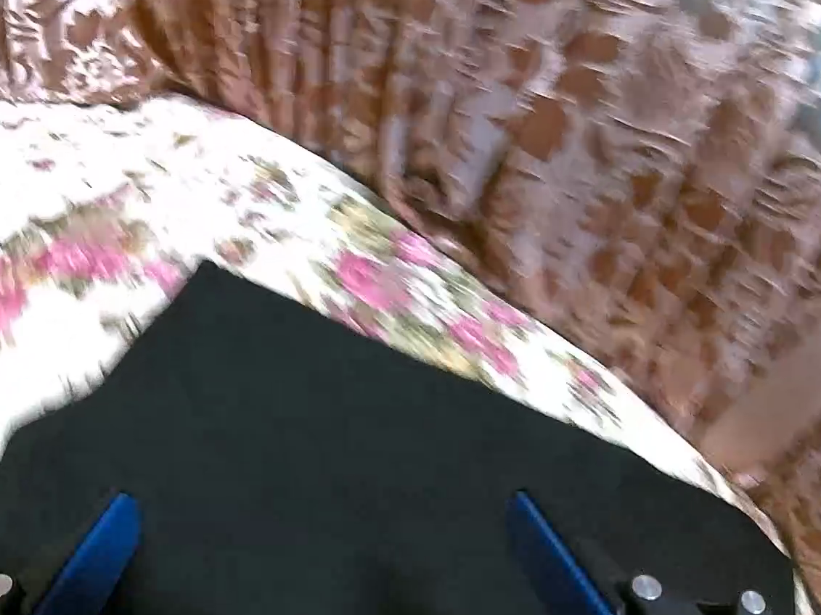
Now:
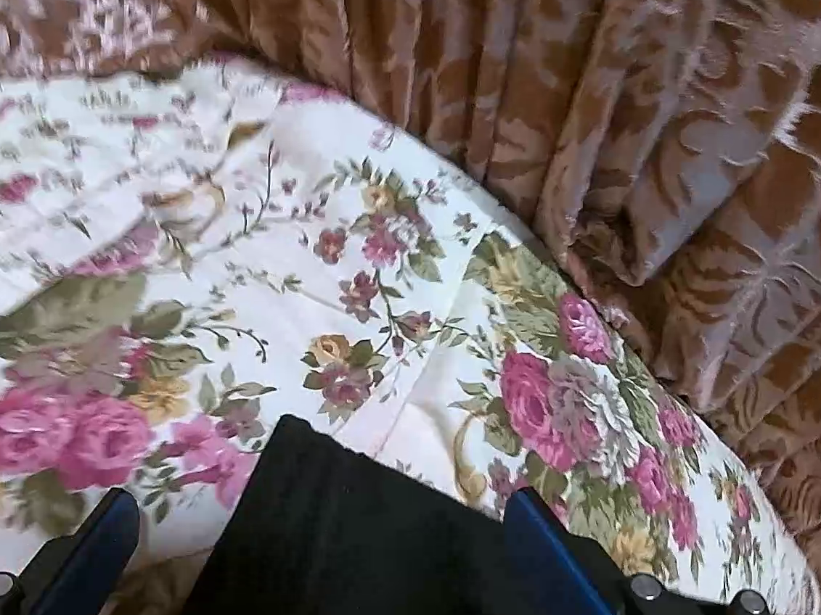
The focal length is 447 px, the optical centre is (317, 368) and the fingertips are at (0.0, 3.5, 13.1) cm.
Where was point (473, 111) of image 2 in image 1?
[328, 119]
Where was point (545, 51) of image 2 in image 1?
[363, 72]
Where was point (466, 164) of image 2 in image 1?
[329, 157]
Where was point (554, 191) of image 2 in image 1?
[382, 163]
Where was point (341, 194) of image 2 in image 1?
[240, 171]
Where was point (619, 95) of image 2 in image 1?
[410, 90]
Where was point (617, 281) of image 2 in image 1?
[442, 219]
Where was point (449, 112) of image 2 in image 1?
[313, 121]
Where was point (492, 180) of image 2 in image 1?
[347, 165]
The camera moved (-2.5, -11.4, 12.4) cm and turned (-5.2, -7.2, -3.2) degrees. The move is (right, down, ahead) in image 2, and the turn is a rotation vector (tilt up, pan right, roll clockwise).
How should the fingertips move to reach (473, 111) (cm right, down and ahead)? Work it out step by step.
Match in image 1: (328, 119)
Lens distortion: too large to triangulate
Estimated depth ≈ 22.6 cm
Right of the camera ≈ 9.5 cm
Down from the camera ≈ -15.6 cm
From the fingertips = (right, down, depth) - fingertips = (9.5, -15.6, 22.6) - (0.0, 3.5, 13.1) = (9.5, -19.1, 9.5) cm
Between the fingers? no
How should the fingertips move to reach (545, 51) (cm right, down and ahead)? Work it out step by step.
Match in image 1: (363, 72)
Lens distortion: too large to triangulate
Estimated depth ≈ 16.9 cm
Right of the camera ≈ 12.1 cm
Down from the camera ≈ -16.8 cm
From the fingertips = (right, down, depth) - fingertips = (12.1, -16.8, 16.9) - (0.0, 3.5, 13.1) = (12.1, -20.3, 3.8) cm
Between the fingers? no
